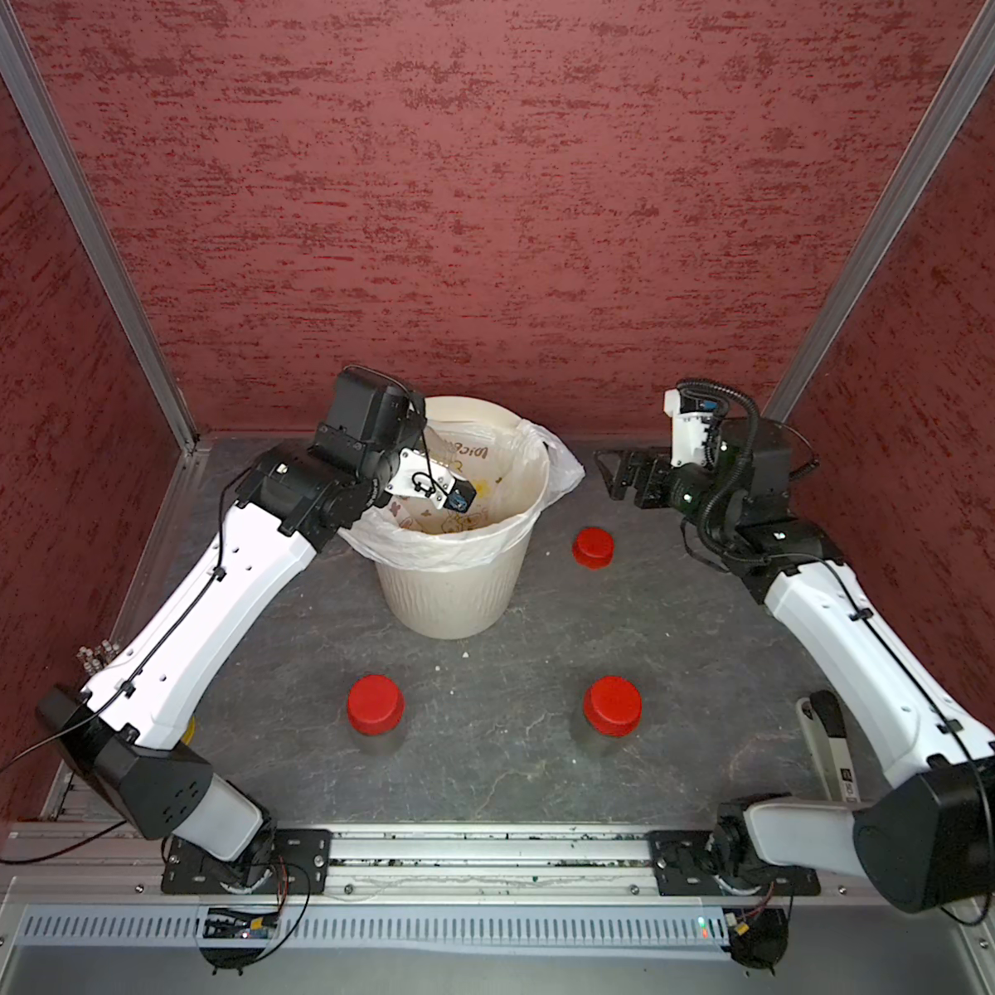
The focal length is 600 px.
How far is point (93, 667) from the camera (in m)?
0.736
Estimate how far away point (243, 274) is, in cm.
99.2
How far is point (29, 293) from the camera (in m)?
0.799
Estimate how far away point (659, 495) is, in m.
0.700
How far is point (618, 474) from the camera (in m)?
0.695
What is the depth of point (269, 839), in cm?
67.0
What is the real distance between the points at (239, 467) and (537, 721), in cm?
74.0
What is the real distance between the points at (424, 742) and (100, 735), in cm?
48.5
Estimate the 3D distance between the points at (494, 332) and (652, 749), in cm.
71.4
